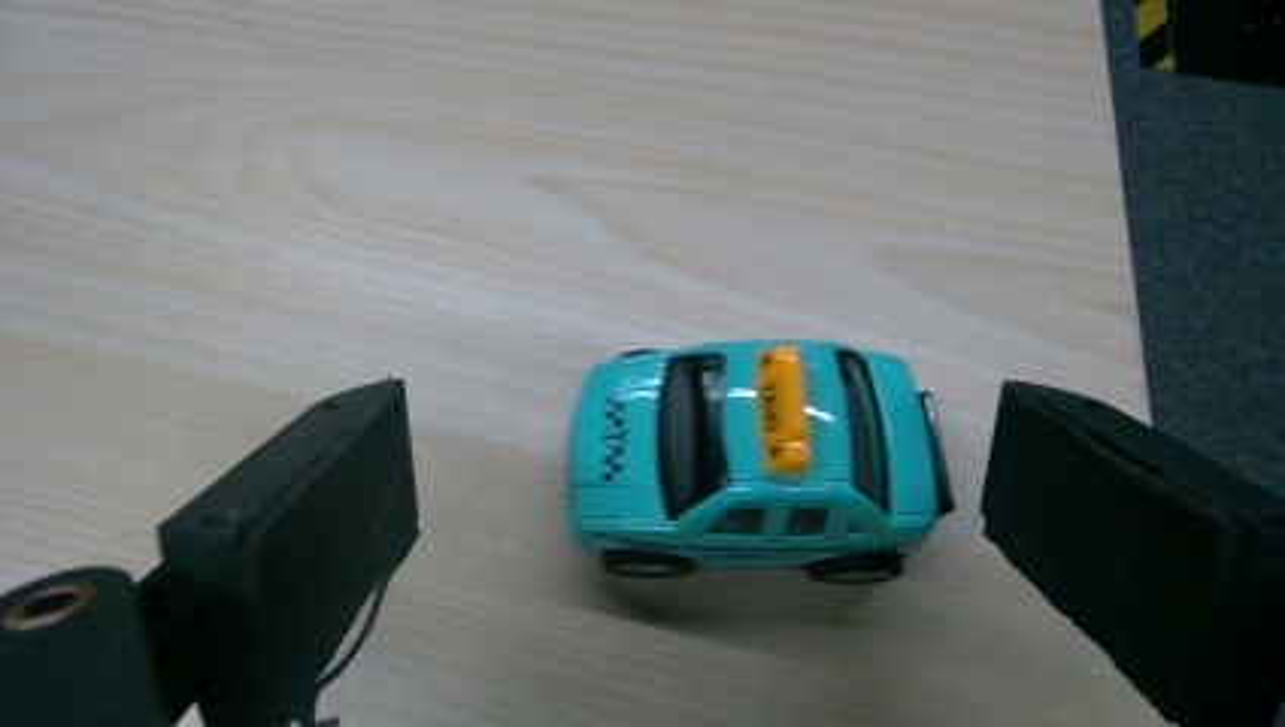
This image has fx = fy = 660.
> How far is the teal toy taxi from me, looking through this camera?
0.103 metres
> 0.02 metres of clearance, enough for the teal toy taxi? Write 1 for yes and 0 for no.
0
> how long the teal toy taxi is?
0.063 metres
